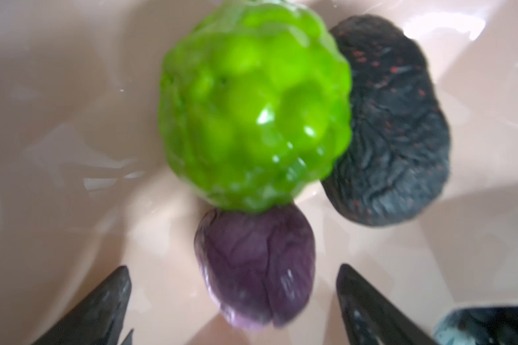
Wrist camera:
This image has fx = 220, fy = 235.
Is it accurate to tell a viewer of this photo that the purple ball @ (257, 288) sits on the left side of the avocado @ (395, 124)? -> Yes
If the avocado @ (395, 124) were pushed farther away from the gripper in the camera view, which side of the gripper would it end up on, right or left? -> Right
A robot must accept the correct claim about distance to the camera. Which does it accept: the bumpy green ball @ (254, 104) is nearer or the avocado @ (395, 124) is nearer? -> The bumpy green ball is nearer
